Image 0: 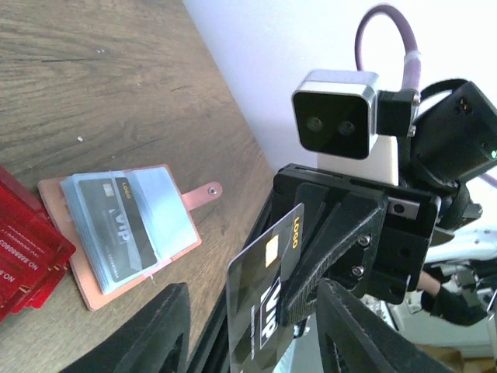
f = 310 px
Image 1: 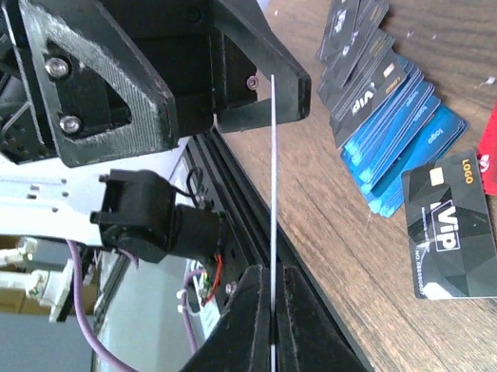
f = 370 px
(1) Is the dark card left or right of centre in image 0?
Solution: left
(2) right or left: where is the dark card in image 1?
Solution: right
